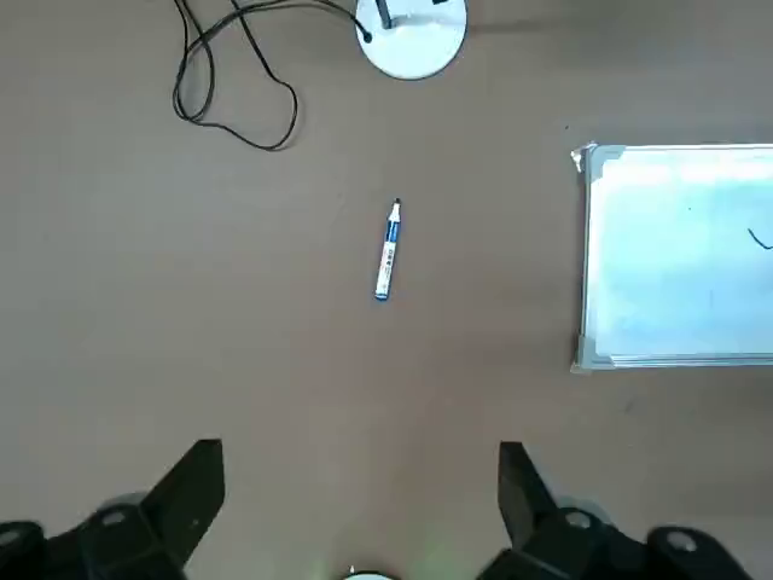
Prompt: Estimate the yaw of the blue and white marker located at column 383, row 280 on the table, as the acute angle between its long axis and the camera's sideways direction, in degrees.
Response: roughly 81°

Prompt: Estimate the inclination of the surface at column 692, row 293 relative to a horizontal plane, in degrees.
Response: roughly 1°

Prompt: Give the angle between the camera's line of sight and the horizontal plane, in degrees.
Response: roughly 83°

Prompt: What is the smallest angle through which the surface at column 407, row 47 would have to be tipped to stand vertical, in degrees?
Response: roughly 81°

